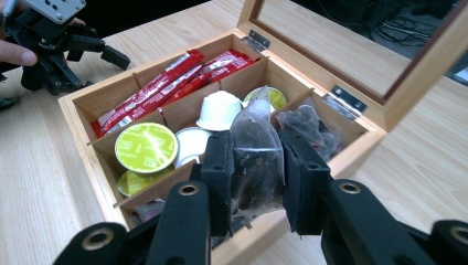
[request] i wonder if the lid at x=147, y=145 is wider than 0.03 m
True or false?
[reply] true
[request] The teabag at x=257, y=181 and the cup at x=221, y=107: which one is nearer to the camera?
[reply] The teabag sits closer.
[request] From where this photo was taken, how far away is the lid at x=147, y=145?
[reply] 0.213 m from the camera.
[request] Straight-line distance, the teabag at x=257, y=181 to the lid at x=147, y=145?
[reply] They're about 0.149 m apart.
